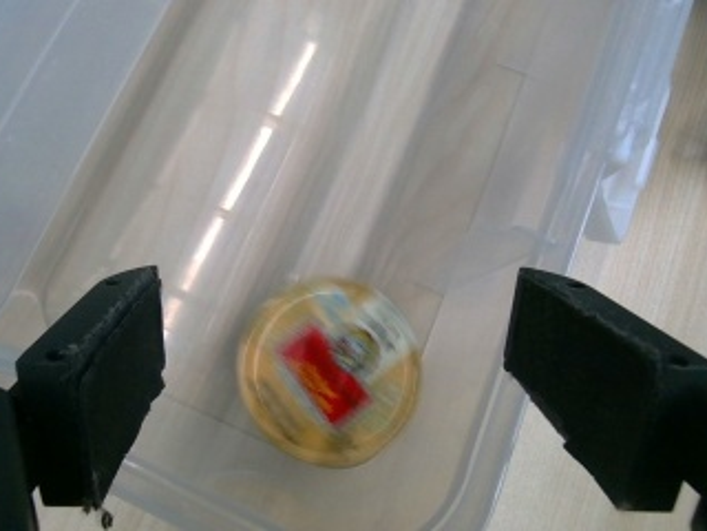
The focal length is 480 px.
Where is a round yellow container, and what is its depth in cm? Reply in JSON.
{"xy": [330, 370], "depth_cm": 18.9}
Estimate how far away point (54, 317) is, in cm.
22.7
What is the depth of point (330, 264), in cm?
22.7
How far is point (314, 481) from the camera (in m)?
0.208
